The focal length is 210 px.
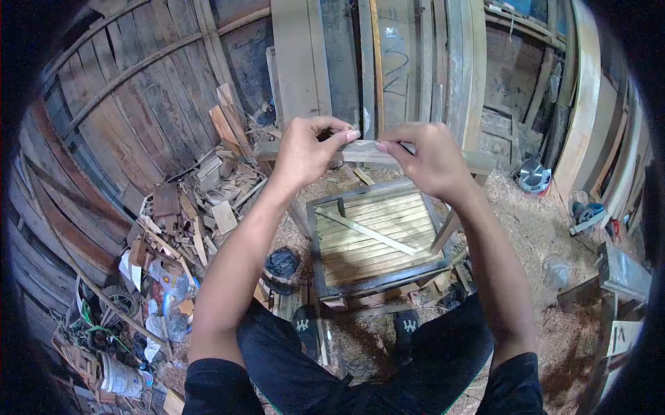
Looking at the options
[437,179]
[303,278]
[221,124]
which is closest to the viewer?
[437,179]

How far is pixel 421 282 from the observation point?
78.1 cm

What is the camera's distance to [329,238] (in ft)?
2.130

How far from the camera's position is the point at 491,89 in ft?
3.303

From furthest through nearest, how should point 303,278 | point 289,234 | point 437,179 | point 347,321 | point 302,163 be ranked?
point 289,234, point 303,278, point 347,321, point 302,163, point 437,179

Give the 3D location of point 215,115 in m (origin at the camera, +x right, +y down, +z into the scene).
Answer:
(-0.918, -0.752, 1.314)

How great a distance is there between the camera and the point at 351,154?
30.5cm

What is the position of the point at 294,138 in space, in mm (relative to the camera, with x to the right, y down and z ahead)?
(-50, -94, 248)

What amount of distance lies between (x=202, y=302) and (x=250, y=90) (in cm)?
174.2

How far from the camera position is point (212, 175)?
1238mm

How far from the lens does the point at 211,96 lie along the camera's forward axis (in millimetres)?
1323

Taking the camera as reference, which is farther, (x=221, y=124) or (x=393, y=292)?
(x=221, y=124)

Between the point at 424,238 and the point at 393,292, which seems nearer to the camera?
the point at 424,238

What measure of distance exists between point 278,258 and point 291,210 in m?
0.589

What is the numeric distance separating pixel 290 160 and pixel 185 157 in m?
1.706

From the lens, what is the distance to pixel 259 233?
26.0 cm

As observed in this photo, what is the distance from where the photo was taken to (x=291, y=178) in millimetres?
255

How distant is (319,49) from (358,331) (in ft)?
4.599

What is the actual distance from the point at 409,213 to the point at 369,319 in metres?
0.456

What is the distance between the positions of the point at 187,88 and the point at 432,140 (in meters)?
1.779

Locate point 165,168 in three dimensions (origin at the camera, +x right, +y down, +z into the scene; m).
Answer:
(-1.319, -0.355, 1.228)

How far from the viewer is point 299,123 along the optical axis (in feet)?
0.807
